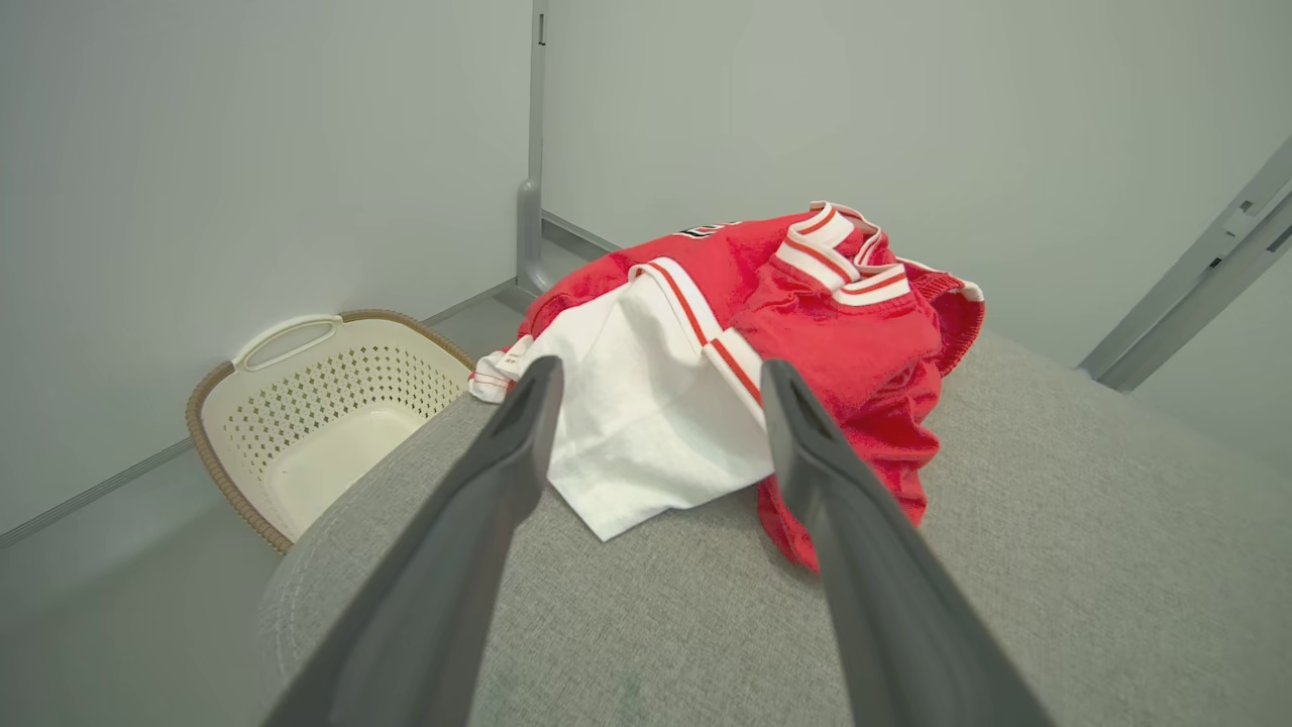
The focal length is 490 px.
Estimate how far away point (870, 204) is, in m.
0.700
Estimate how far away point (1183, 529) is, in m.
0.271
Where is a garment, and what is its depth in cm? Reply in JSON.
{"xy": [828, 323], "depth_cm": 21.0}
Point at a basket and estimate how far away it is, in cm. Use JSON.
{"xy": [323, 403], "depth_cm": 62.1}
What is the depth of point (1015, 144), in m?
0.582
